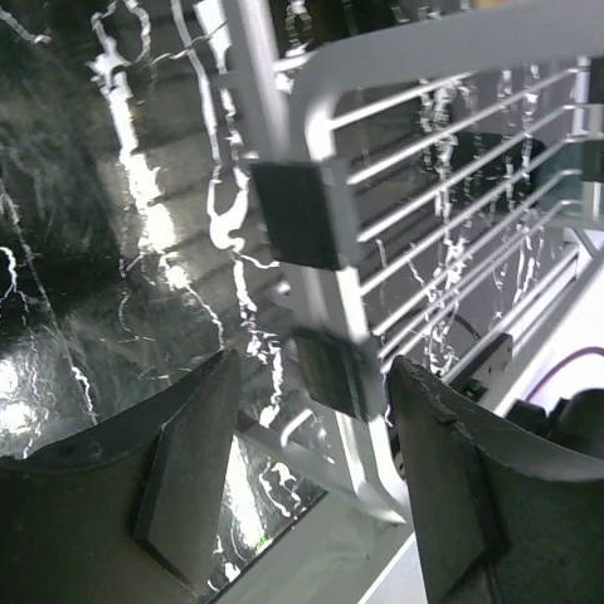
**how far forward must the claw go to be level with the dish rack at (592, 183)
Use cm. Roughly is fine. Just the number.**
19

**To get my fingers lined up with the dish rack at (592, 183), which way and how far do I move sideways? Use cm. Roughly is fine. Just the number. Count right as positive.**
18

